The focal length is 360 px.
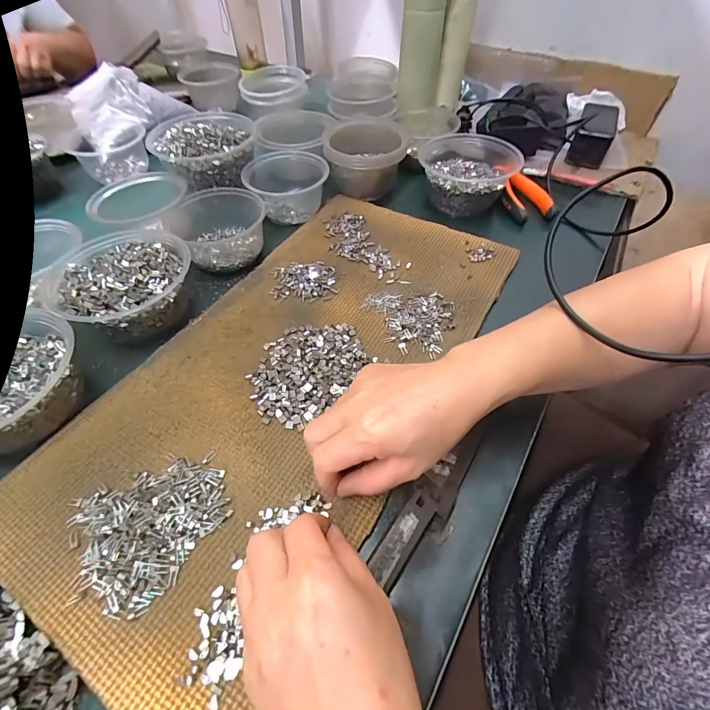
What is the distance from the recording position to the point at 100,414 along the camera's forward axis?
32.0 cm

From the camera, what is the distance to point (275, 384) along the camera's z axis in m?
0.33

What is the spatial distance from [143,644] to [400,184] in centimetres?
60.1

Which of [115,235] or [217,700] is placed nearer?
[217,700]

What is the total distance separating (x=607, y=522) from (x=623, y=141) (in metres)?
0.68

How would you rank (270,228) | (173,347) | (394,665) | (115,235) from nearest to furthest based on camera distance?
(394,665) < (173,347) < (115,235) < (270,228)

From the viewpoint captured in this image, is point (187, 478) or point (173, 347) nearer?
point (187, 478)

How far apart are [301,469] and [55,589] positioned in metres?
0.18

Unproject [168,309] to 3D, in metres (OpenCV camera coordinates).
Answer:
(-0.190, -0.046, 0.370)

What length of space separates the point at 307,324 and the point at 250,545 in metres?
0.22

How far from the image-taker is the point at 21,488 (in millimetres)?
282

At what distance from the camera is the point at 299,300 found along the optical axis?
0.41m

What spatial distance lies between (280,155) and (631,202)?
0.50 m

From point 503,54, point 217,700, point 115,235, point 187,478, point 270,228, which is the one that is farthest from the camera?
point 503,54

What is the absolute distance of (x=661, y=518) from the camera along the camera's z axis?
7.59 inches

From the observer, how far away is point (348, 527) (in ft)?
0.85

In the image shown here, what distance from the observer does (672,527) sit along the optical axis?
185 mm

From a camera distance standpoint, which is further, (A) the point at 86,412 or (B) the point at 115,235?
(B) the point at 115,235

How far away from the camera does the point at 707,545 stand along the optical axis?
0.17 meters

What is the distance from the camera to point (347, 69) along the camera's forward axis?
704mm

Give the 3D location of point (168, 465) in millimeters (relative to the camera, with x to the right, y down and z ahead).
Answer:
(-149, 88, 291)

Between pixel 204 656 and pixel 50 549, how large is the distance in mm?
138

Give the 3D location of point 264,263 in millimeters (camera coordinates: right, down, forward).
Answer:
(-111, -112, 445)
